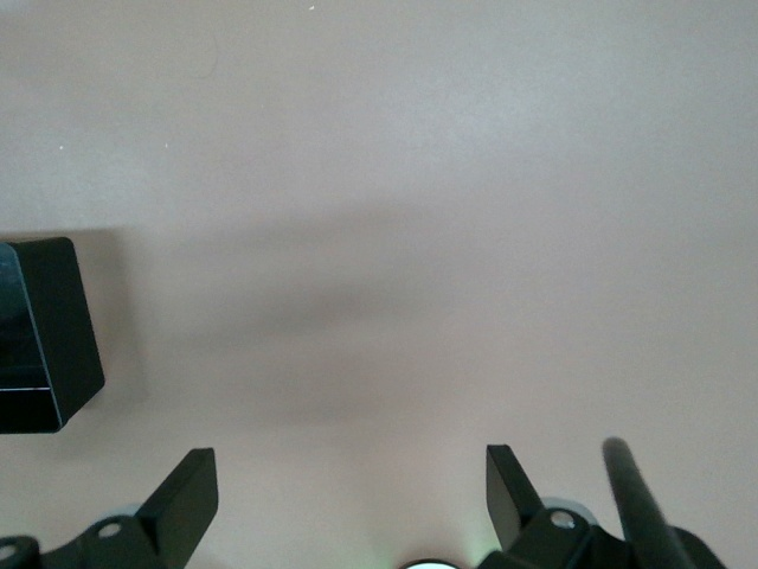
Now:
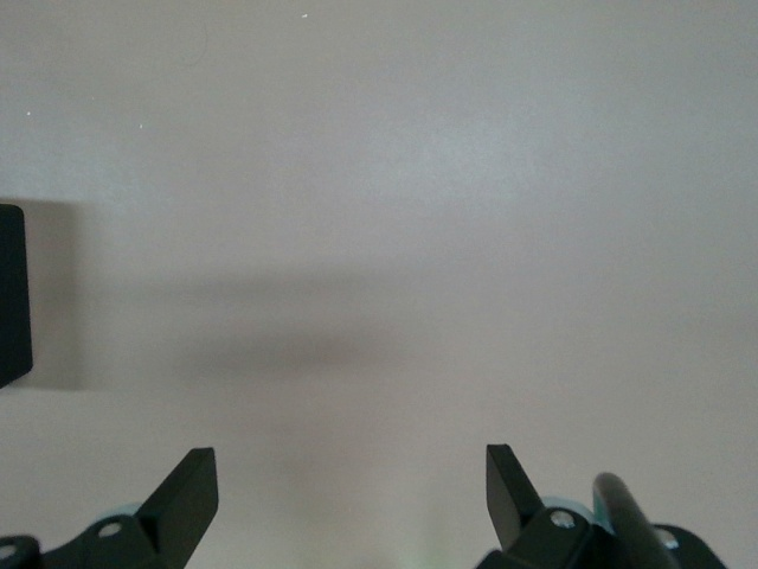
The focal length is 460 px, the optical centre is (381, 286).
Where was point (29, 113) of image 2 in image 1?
[61, 146]
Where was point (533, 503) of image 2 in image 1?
on the gripper
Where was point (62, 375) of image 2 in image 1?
[132, 387]
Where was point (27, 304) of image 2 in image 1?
[91, 327]
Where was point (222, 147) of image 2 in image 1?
[247, 156]
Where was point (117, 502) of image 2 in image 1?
hidden
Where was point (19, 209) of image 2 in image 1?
[68, 239]
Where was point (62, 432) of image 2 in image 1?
[140, 437]
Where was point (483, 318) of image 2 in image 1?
[527, 295]
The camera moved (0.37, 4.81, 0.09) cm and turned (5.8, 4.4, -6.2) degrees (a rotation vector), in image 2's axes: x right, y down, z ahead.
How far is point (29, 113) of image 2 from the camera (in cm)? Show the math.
Match in image 1: (61, 146)
Lens distortion: small
Without the rotation = (61, 146) rotated by (-5.8, -4.4, 6.2) degrees = (32, 153)
Disparity in y = 153 − 113 = 40 px
Pixels from centre = 153 − 286 = -133 px
Depth = (focal length × move down − pixels from centre × move ahead) / disparity = (460 × 4.81 − (-133) × 0.09) / 40 = (2212.6 − (-11.97)) / 40 = 2224.57 / 40 = 55.6 cm
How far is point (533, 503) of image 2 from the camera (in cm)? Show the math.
Match in image 1: it moves with the camera, so can't triangulate
Depth ≈ 11.4 cm
